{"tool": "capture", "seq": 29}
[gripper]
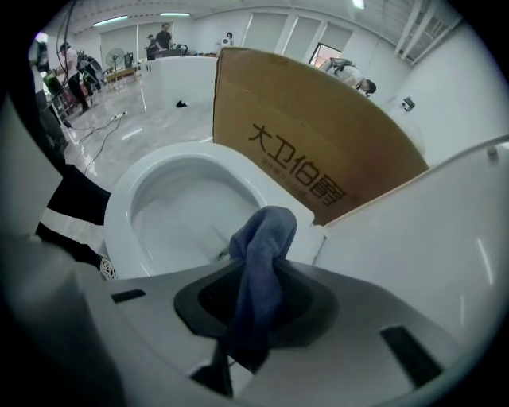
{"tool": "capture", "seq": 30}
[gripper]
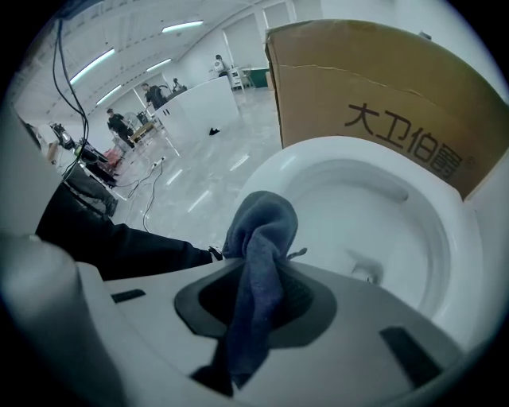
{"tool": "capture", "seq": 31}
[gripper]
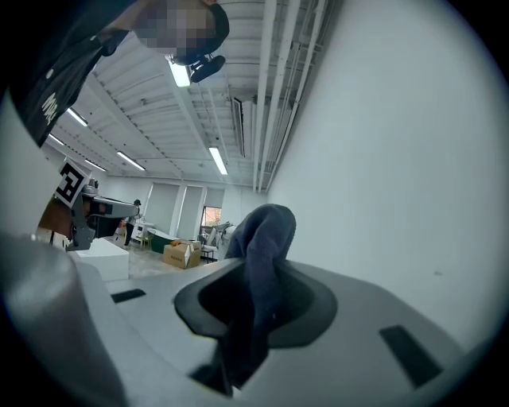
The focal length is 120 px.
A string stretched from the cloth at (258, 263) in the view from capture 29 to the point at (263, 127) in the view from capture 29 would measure 357 mm.
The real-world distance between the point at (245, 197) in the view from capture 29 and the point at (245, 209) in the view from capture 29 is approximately 39 mm.
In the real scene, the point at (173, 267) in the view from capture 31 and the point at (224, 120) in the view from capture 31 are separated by 3279 mm, point to point.
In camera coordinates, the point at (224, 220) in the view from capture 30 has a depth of 625 mm.
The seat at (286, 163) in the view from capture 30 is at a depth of 187 mm.
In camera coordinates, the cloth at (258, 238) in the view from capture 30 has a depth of 101 mm.
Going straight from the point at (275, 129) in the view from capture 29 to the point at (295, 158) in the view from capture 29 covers 102 mm.
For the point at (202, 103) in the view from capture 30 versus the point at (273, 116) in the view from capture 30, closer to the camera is the point at (202, 103) in the view from capture 30.
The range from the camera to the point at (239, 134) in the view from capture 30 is 1139 mm.
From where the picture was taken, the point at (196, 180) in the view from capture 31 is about 4000 mm away.
